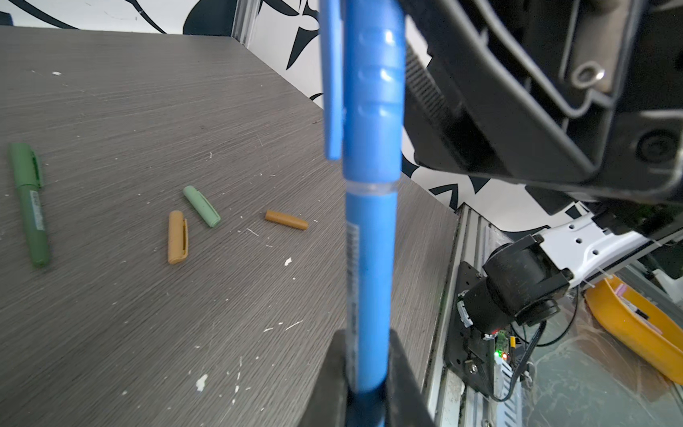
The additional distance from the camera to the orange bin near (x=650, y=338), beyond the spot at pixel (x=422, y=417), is 44.9cm.
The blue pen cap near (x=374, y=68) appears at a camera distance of 4.9cm.
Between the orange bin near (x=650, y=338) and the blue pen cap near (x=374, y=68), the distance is 81.6cm.
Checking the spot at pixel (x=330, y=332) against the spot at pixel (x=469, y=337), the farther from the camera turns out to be the spot at pixel (x=469, y=337).
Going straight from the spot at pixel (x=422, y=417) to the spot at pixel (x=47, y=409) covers 26.4cm.
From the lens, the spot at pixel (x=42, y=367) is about 21.3cm away.
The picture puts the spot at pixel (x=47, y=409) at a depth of 20.3cm.
